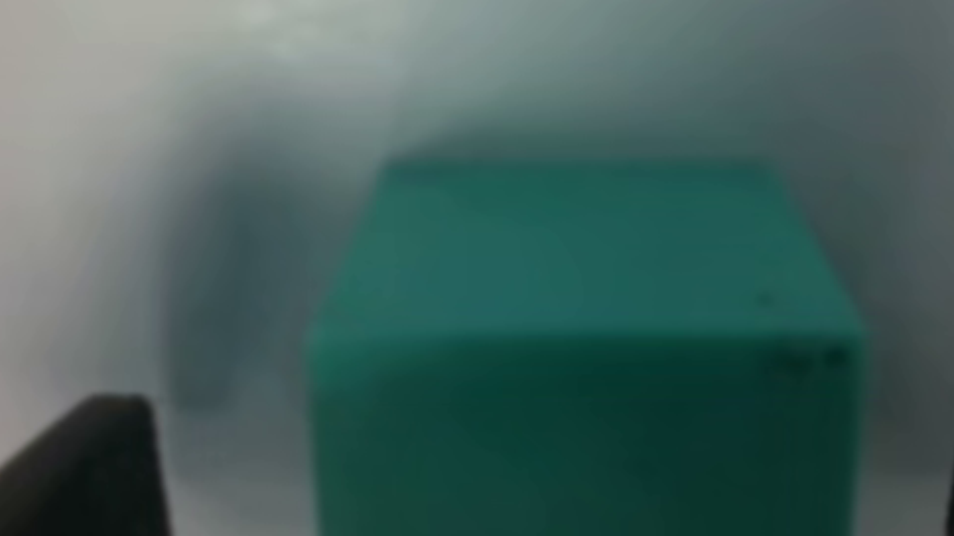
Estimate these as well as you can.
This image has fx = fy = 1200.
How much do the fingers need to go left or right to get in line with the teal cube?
0.2 centimetres to the right.
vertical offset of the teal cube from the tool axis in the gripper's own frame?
2.7 centimetres up.
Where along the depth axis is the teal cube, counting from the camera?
8.7 centimetres.
